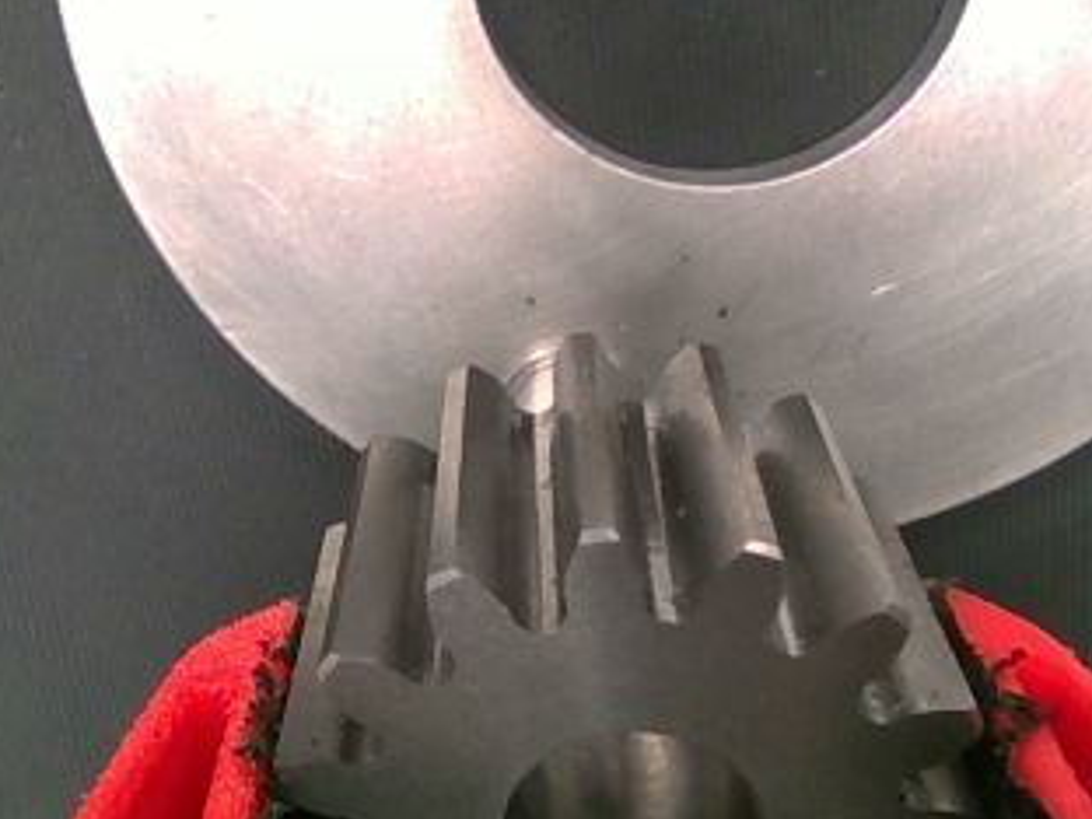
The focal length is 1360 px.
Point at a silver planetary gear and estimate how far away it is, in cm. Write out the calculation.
Pixel: (631, 712)
Edges: (294, 675), (970, 734)
Apparent span = √((970 − 294)² + (734 − 675)²) = 679 px
True span ≈ 4.0 cm
Distance from the camera = focal length × true span / apparent span = 1360 × 4.0 / 679 = 8.0 cm
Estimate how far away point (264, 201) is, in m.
0.14
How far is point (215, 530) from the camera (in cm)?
16.5
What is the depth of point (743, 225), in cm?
14.3
